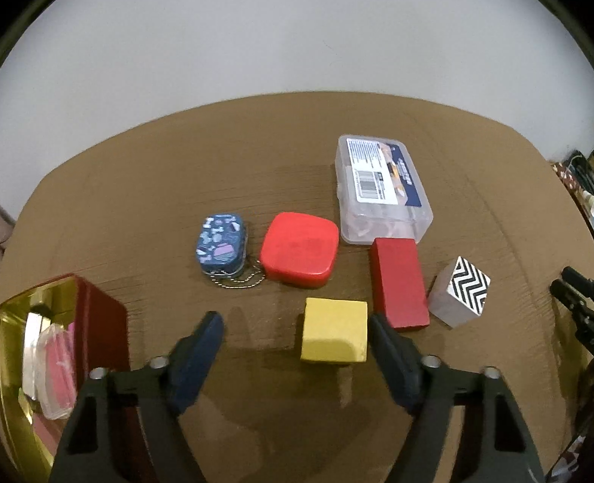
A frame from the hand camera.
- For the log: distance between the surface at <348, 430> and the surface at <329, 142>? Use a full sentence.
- The direct distance between the surface at <348, 430> and the surface at <329, 142> works out to 24.1 cm.
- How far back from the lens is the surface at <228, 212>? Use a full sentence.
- The camera's distance to the surface at <228, 212> comes out to 17.3 cm.
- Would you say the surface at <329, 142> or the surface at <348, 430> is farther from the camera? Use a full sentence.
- Comparing the surface at <329, 142> with the surface at <348, 430>, the object at greater depth is the surface at <329, 142>.
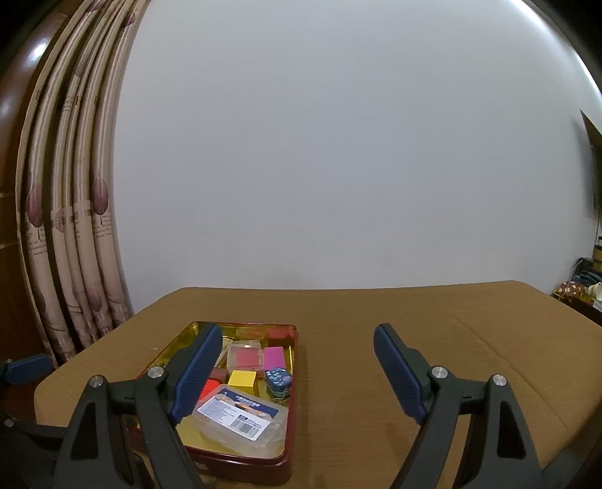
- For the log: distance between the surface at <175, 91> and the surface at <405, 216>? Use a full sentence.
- The direct distance between the surface at <175, 91> and the surface at <405, 216> works out to 83.6 cm.
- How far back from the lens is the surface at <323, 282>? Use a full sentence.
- The camera's distance to the surface at <323, 282> comes out to 67.9 cm.
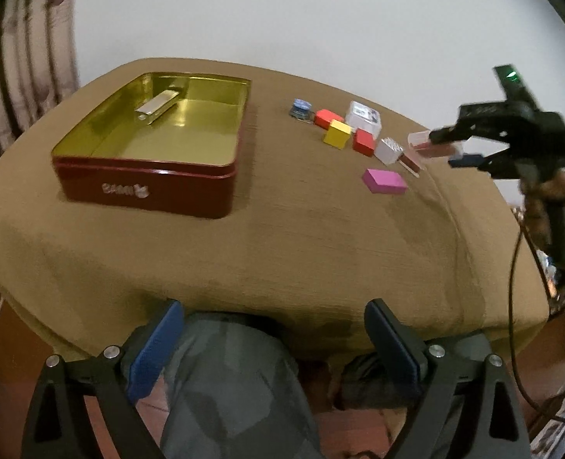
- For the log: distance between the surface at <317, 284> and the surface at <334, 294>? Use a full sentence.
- The direct distance between the surface at <317, 284> and the surface at <334, 294> works out to 1.8 cm.
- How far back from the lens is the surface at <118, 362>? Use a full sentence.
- The camera's distance to the surface at <118, 362> comes out to 5.8 cm.
